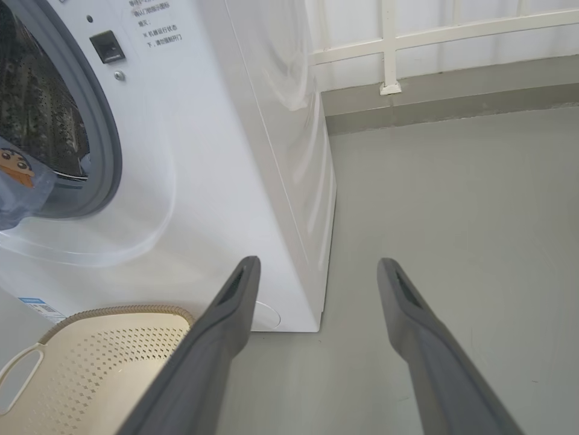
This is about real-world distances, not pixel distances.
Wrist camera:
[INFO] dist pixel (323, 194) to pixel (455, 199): 9.8 inches.
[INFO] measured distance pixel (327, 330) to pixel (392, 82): 25.8 inches.
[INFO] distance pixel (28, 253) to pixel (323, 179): 17.7 inches.
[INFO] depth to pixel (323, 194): 19.4 inches.
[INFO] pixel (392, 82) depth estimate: 30.0 inches.
